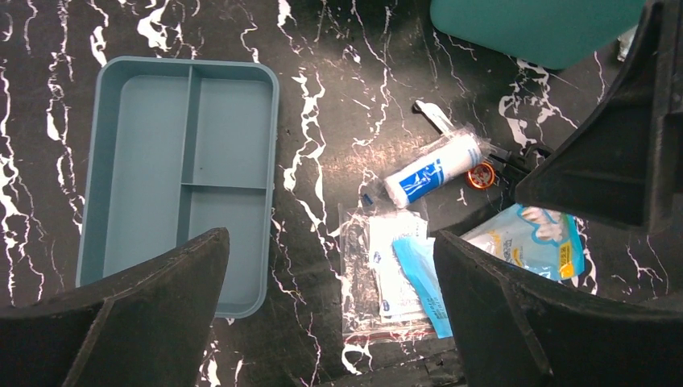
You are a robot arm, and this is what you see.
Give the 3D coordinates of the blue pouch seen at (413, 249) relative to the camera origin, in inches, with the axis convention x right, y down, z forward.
[2.5, 1.7, 11.3]
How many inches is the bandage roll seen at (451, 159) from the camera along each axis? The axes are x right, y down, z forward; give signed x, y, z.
[3.8, -1.2, 11.4]
